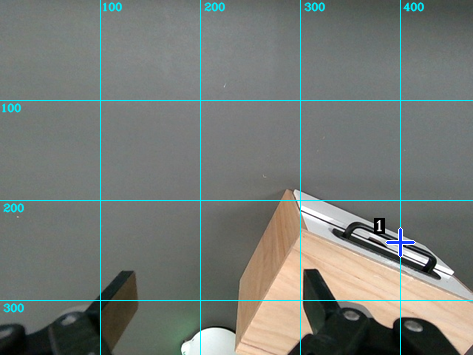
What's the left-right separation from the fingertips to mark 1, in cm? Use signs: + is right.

29.2

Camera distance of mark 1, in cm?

49.6

